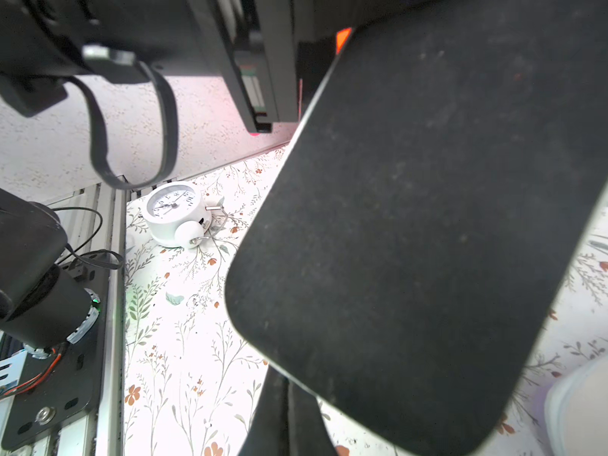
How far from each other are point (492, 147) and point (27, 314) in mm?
336

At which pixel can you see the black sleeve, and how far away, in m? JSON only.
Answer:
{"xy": [439, 236], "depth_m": 0.064}

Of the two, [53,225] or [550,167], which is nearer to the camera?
[550,167]

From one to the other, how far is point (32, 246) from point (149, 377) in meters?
0.14

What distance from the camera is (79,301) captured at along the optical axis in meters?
0.25

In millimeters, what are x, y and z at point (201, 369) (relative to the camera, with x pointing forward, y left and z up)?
(238, 98, -125)

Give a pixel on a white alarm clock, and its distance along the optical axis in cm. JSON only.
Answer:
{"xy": [175, 213], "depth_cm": 33.4}

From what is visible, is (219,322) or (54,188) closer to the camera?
(219,322)

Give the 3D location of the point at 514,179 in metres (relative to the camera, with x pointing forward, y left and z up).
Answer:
(0.066, -0.051, 0.011)

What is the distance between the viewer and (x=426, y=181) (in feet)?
0.23

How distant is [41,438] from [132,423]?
0.08m

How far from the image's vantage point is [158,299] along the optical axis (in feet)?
0.96

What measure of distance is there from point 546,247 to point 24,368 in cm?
39.6

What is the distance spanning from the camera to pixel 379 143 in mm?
75

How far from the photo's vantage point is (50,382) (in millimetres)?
226

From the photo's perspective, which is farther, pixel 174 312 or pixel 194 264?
pixel 194 264

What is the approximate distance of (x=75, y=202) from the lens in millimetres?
446

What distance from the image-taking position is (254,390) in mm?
224

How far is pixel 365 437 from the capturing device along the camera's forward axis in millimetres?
198
